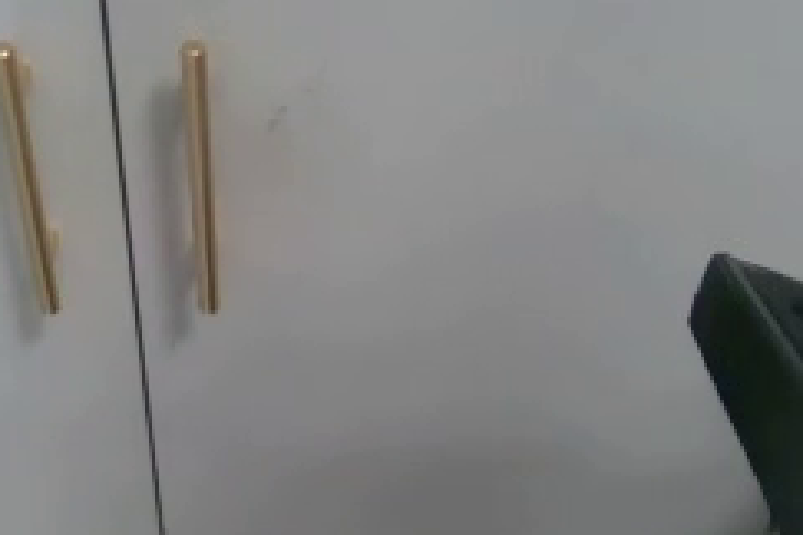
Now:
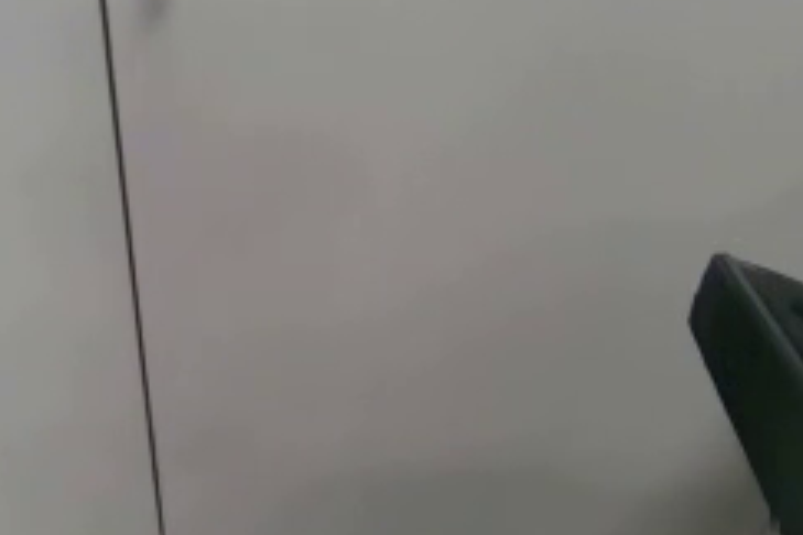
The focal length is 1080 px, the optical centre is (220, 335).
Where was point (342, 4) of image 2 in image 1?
[327, 330]
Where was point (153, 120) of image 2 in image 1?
[177, 402]
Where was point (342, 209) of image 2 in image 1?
[328, 458]
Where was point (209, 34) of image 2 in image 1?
[222, 348]
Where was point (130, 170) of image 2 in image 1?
[157, 433]
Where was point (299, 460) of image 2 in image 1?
out of view
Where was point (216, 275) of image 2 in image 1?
[226, 501]
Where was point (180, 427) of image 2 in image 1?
out of view
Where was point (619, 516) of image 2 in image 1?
out of view
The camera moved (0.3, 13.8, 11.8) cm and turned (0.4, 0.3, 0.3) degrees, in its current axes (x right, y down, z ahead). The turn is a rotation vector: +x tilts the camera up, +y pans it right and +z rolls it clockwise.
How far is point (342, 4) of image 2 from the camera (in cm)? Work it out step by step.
Match in image 1: (327, 330)
Lens distortion: small
Without the rotation = (327, 330) rotated by (-0.4, -0.3, -0.3) degrees = (321, 337)
Disparity in y = 337 - 4 = 333 px
Pixels from centre = 337 - 335 = 2 px
Depth = (focal length * move down - pixels from centre * move ahead) / disparity = (1080 * 13.8 - 2 * 11.8) / 333 = (14904 - 23.6) / 333 = 14880.4 / 333 = 44.7 cm
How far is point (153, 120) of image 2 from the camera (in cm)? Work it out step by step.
Match in image 1: (177, 402)
Lens distortion: small
Without the rotation = (177, 402) rotated by (-0.4, -0.3, -0.3) degrees = (172, 410)
Disparity in y = 410 - 120 = 290 px
Pixels from centre = 410 - 335 = 75 px
Depth = (focal length * move down - pixels from centre * move ahead) / disparity = (1080 * 13.8 - 75 * 11.8) / 290 = (14904 - 885) / 290 = 14019 / 290 = 48.3 cm
